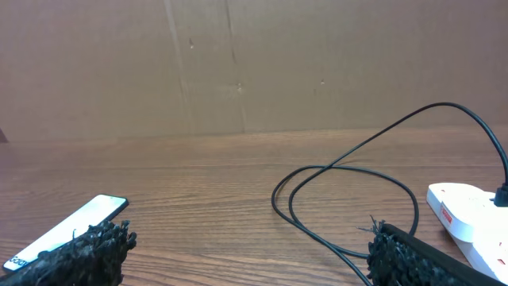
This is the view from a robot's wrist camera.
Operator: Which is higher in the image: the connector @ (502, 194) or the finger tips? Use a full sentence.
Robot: The connector @ (502, 194) is higher in the image.
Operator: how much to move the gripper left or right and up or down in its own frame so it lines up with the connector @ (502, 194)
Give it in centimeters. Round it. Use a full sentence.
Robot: The in-plane displacement from the gripper axis to the connector @ (502, 194) amounts to 26 cm to the right and 9 cm down.
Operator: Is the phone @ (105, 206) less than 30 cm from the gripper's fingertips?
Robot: no
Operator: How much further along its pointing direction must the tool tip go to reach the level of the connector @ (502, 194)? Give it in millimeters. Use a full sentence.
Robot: Measured along the approach axis, the fingertips are short of the connector @ (502, 194) by 151 mm.
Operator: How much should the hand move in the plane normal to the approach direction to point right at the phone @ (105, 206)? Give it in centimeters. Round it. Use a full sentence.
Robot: To center the phone @ (105, 206) on the tool axis, the gripper moves 24 cm to the left and 20 cm down.
